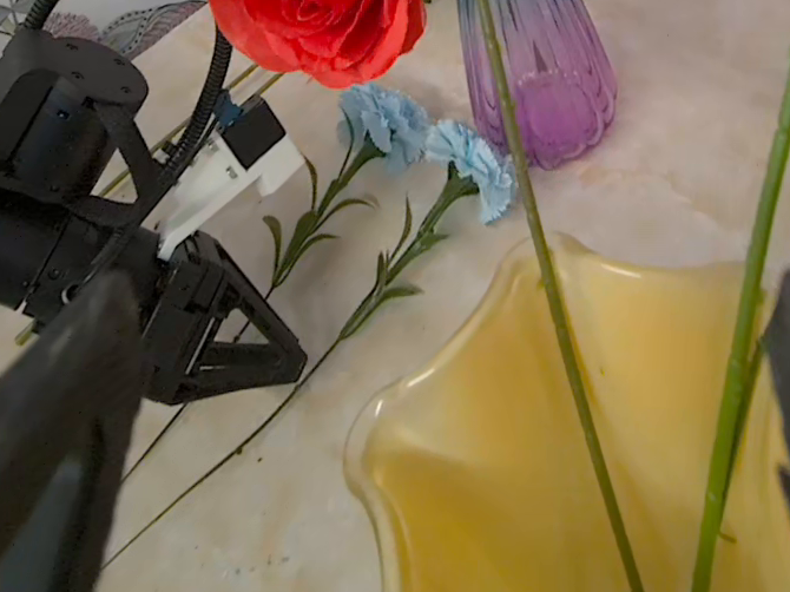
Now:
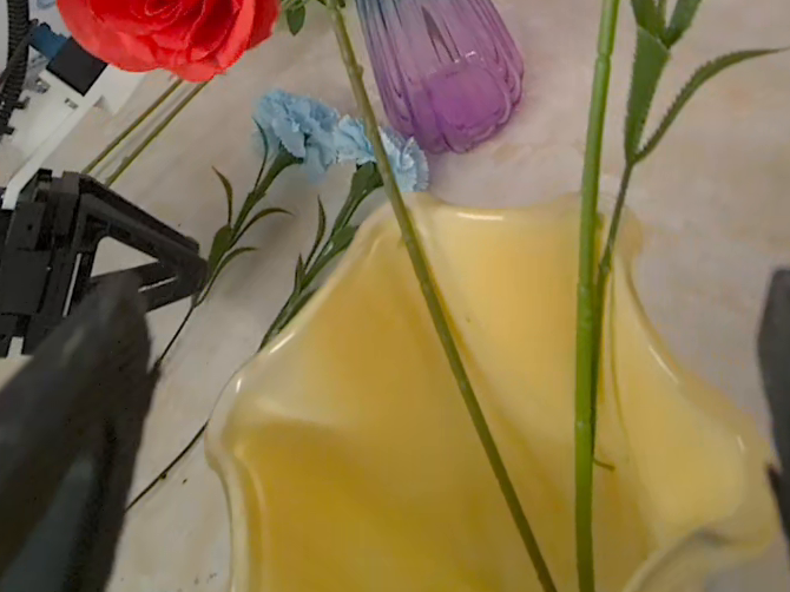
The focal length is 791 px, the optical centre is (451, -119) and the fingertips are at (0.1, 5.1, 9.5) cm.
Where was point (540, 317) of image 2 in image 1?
[682, 385]
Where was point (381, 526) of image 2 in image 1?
[502, 569]
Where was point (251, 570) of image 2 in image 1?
out of view
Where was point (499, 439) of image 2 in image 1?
[620, 495]
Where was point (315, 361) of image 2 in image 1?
[454, 397]
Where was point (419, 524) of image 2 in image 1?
[529, 566]
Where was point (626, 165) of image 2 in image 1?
out of view
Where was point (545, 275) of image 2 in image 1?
[692, 342]
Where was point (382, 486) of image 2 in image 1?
[503, 526]
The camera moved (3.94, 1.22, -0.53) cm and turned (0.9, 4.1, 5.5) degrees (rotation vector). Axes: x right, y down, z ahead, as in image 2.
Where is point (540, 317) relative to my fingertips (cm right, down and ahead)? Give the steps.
Match in image 1: (682, 385)
Lens distortion: small
Without the rotation = (682, 385) rotated by (-0.9, -4.1, -5.5) degrees = (671, 371)
Parallax in x = 671 - 540 = 131 px
Pixels from centre = 671 - 451 = 220 px
Depth = (focal length * move right - pixels from centre * move ahead) / parallax = (791 * 3.94 - 220 * (-0.53)) / 131 = (3116.54 - (-116.6)) / 131 = 3233.14 / 131 = 24.7 cm
Right of the camera ≈ 2.8 cm
Down from the camera ≈ 12.7 cm
Offset = (right, down, depth) - fingertips = (2.8, 12.7, 24.7) - (0.1, 5.1, 9.5) = (2.7, 7.6, 15.2) cm
Would closing now pinch that exact spot? no
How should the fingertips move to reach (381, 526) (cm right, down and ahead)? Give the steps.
Match in image 1: (502, 569)
Lens distortion: small
Without the rotation = (502, 569) rotated by (-0.9, -4.1, -5.5) degrees = (513, 582)
Parallax in x = 513 - 381 = 132 px
Pixels from centre = 513 - 451 = 62 px
Depth = (focal length * move right - pixels from centre * move ahead) / parallax = (791 * 3.94 - 62 * (-0.53)) / 132 = (3116.54 - (-32.86)) / 132 = 3149.4 / 132 = 23.9 cm
Right of the camera ≈ -2.1 cm
Down from the camera ≈ 18.2 cm
Offset = (right, down, depth) - fingertips = (-2.1, 18.2, 23.9) - (0.1, 5.1, 9.5) = (-2.2, 13.1, 14.4) cm
Would closing now pinch that exact spot? no
